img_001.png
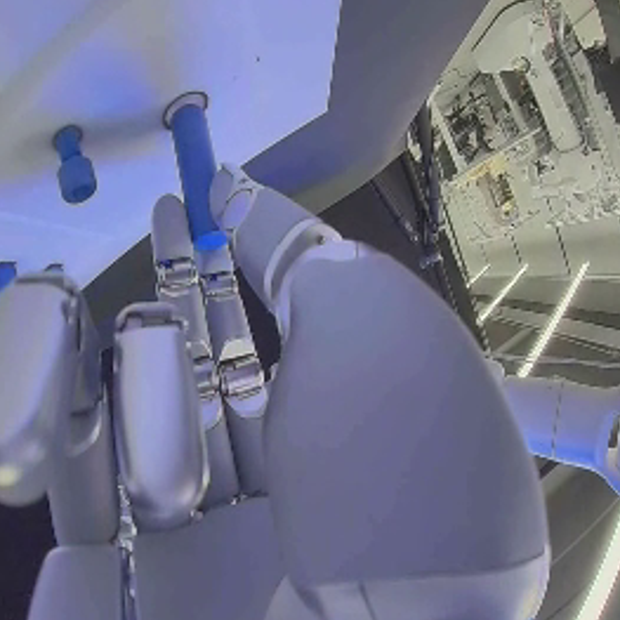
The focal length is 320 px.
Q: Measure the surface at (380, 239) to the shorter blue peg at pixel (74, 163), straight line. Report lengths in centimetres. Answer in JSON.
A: {"value_cm": 64.6}
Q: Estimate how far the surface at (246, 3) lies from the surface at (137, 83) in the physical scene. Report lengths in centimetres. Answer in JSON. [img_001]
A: {"value_cm": 4.6}
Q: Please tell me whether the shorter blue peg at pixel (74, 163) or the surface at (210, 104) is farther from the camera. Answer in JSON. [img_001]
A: {"value": "surface at (210, 104)"}
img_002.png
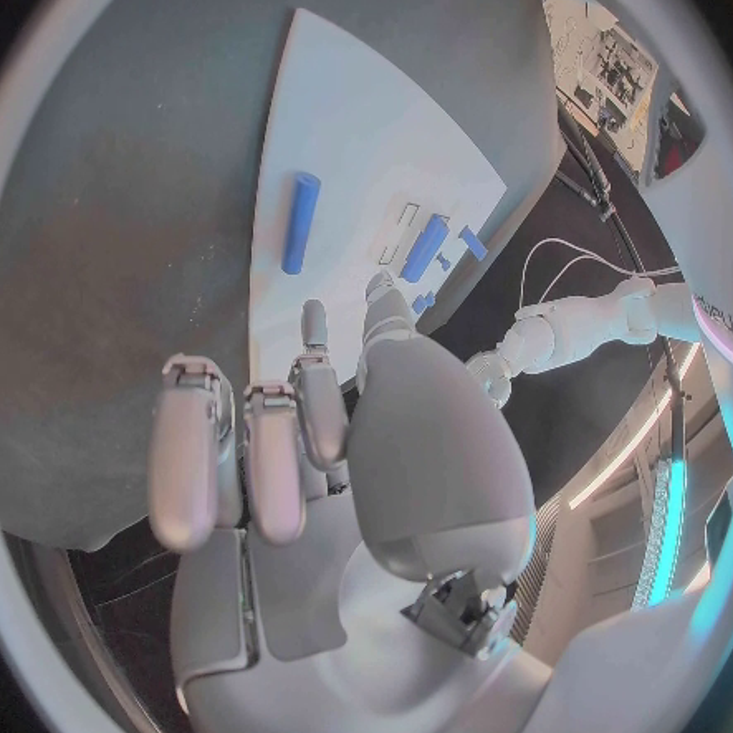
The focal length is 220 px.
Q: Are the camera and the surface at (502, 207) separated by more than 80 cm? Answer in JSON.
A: {"value": false}
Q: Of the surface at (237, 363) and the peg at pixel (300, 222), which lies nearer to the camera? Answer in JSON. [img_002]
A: {"value": "peg at pixel (300, 222)"}
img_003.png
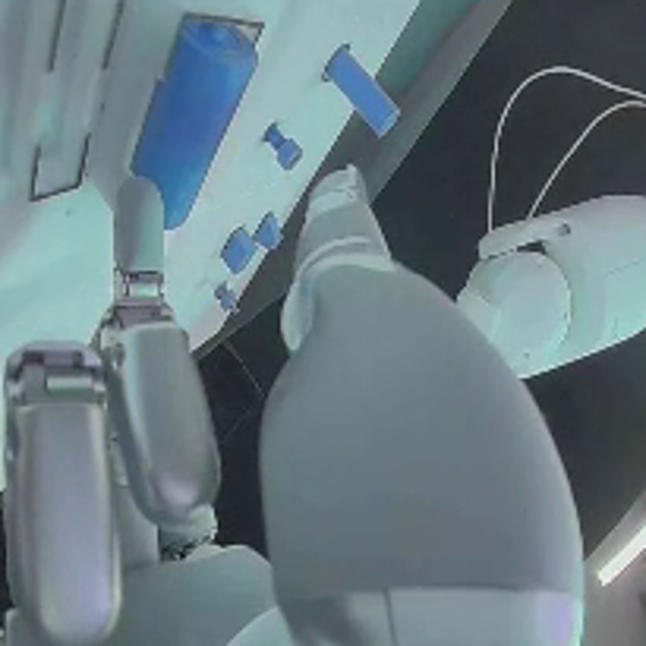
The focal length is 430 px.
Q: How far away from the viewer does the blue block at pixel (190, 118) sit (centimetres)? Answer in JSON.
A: {"value_cm": 11.6}
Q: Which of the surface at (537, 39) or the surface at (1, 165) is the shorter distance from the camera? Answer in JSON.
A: {"value": "surface at (1, 165)"}
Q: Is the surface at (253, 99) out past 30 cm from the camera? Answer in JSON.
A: {"value": false}
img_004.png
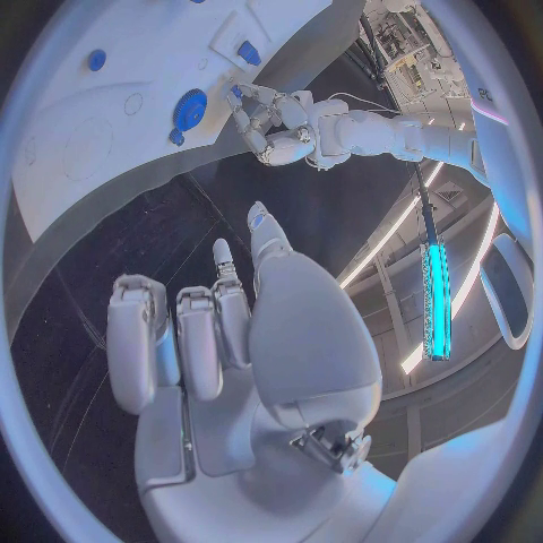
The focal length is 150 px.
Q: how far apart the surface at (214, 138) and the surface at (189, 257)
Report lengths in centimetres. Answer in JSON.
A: {"value_cm": 56.1}
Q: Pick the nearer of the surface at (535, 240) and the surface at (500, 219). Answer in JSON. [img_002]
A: {"value": "surface at (500, 219)"}
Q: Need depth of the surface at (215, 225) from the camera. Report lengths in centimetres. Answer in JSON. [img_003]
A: {"value_cm": 25.1}
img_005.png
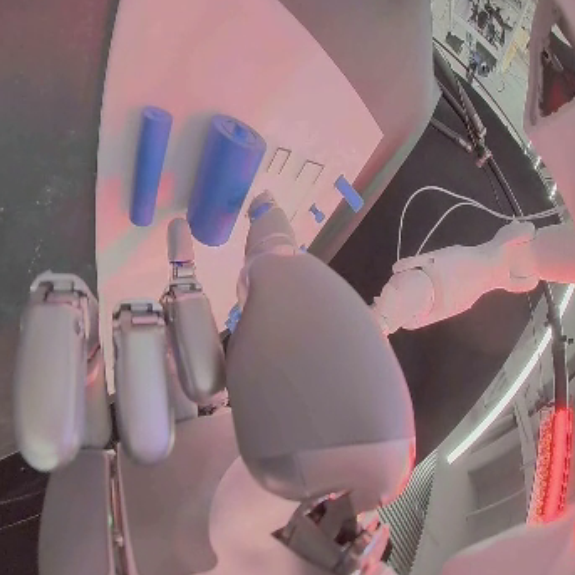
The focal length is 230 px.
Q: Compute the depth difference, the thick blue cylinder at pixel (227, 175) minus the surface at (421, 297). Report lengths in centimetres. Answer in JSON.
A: {"value_cm": -28.1}
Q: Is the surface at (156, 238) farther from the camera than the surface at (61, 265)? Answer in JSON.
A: {"value": true}
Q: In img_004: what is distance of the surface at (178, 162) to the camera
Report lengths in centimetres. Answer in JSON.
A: {"value_cm": 26.3}
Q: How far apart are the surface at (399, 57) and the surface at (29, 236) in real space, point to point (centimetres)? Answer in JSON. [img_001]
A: {"value_cm": 25.7}
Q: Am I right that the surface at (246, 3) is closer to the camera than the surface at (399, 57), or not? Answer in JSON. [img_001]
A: {"value": true}
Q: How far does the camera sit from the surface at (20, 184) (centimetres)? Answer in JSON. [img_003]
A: {"value_cm": 10.5}
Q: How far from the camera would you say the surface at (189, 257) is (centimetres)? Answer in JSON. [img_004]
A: {"value_cm": 75.6}
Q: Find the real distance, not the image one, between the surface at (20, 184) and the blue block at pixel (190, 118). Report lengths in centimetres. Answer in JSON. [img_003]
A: {"value_cm": 5.7}
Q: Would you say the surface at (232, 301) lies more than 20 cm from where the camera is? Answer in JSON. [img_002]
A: {"value": false}
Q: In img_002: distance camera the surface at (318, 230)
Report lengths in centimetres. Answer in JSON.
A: {"value_cm": 13.8}
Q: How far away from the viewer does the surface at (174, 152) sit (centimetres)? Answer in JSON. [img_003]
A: {"value_cm": 12.3}
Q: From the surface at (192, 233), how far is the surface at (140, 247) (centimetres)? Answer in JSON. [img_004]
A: {"value_cm": 30.0}
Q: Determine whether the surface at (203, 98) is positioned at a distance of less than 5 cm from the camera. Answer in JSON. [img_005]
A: {"value": false}
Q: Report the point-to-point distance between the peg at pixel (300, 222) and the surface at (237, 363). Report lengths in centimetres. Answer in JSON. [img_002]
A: {"value_cm": 12.4}
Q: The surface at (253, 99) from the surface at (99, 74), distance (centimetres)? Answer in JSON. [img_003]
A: {"value_cm": 9.9}
